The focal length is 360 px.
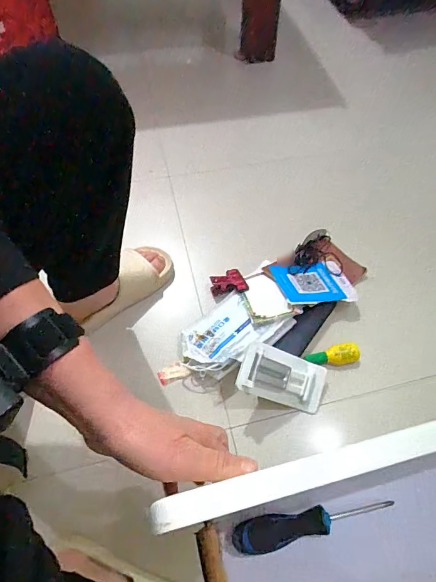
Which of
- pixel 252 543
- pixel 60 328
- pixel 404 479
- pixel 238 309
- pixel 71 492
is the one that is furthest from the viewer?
pixel 238 309

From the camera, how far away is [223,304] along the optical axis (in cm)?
69.0

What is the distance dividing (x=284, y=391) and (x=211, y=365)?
0.412 feet

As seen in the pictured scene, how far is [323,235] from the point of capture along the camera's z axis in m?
0.782

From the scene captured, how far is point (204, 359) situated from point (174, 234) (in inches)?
19.53

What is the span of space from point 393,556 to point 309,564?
0.288 feet

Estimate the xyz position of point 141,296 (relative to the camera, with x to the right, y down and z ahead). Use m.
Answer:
(-0.145, 0.011, 0.693)

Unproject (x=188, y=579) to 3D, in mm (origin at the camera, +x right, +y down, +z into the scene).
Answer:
(-39, 387, 489)

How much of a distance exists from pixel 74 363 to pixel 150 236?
810mm

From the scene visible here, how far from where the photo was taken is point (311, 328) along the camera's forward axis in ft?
2.146

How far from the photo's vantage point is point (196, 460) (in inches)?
10.09

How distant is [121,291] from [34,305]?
402 mm

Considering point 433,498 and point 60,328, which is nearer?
point 60,328

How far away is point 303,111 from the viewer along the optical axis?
107.1cm

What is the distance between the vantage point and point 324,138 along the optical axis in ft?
2.988

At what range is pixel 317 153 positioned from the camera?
0.913m

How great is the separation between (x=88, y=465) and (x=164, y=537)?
153 millimetres

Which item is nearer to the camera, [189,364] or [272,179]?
[189,364]

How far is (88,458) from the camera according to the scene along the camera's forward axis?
561mm

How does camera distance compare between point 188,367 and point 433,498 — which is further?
point 188,367

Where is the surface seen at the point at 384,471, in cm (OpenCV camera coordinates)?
(19.0, 20.5, 41.2)

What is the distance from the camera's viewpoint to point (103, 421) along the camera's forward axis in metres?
0.253

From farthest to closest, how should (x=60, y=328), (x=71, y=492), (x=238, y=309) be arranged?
(x=238, y=309) > (x=71, y=492) > (x=60, y=328)
